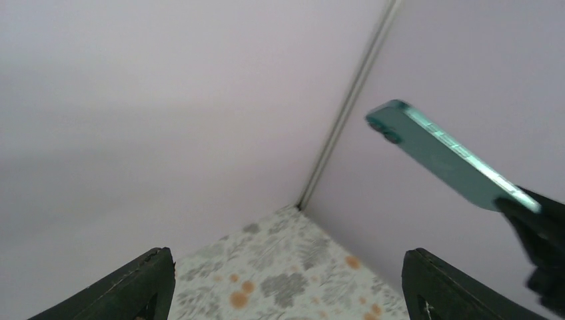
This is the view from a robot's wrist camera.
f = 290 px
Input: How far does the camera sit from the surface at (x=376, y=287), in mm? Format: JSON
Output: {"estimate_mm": 789}
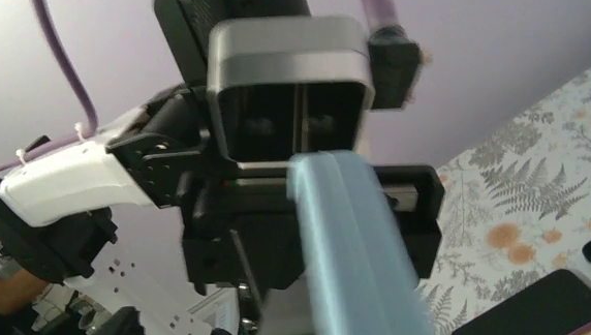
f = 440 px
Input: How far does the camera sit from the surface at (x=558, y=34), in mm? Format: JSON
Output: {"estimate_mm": 769}
